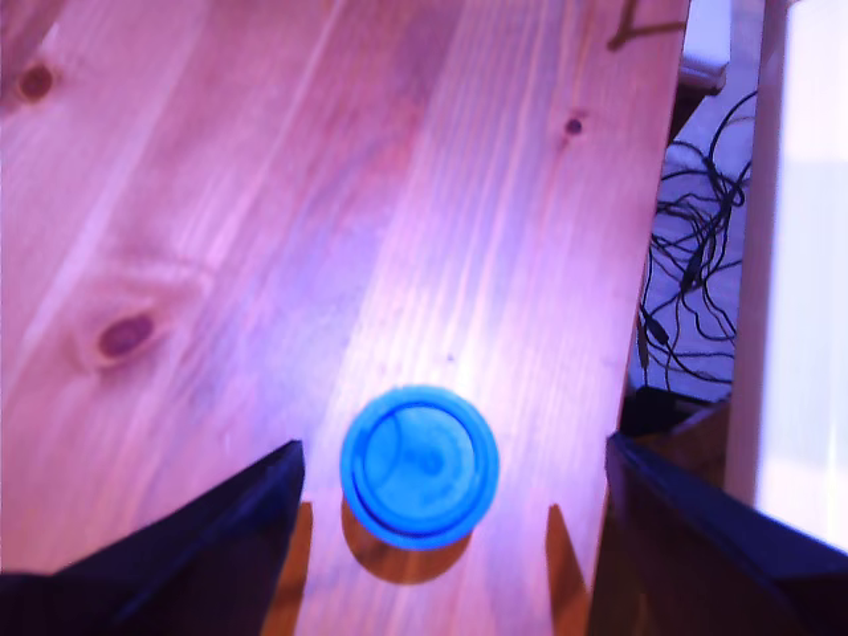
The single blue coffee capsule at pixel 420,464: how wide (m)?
0.036 m

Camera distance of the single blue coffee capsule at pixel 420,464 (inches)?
5.3 in

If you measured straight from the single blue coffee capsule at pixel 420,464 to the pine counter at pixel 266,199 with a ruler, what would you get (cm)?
10.9 cm

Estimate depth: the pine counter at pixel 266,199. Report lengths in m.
0.199 m

